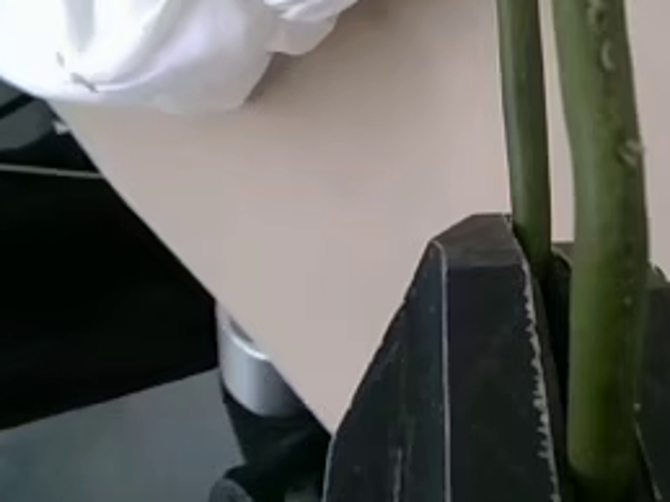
the point at [164, 182] distance from the point at [534, 371] (cm):
22.9
further back: the point at [466, 358] or the point at [164, 182]:
point at [164, 182]
depth of the point at [448, 104] (cm):
17.3
camera-to-point at [529, 298] distance (cm):
7.2
